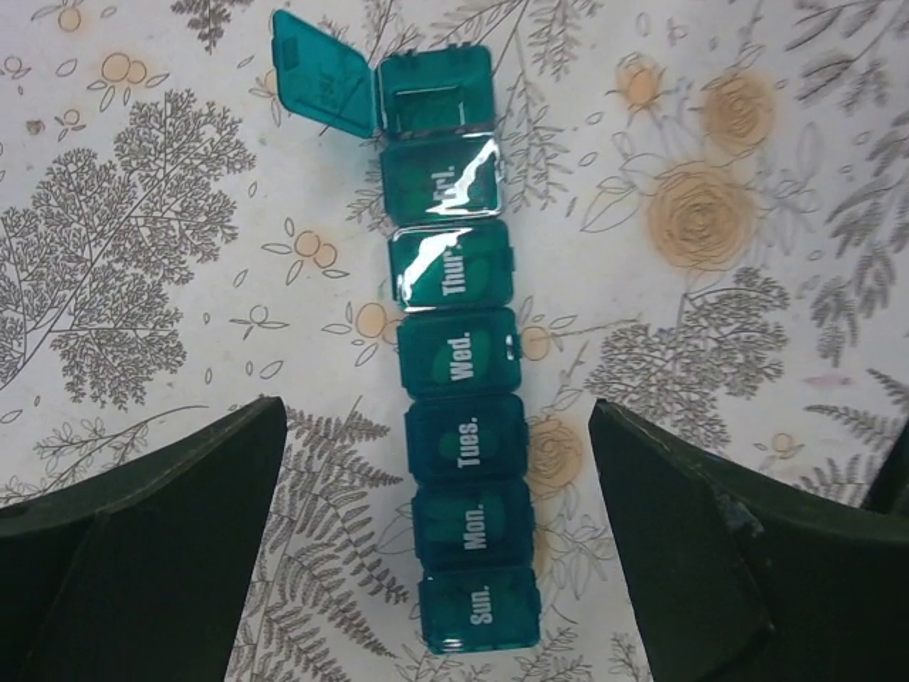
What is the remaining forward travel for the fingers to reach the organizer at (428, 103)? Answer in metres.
About 0.094 metres.
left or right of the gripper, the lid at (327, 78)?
Left.
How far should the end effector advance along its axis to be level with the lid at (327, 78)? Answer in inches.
About 3.4 inches.
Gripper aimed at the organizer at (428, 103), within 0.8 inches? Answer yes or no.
No.
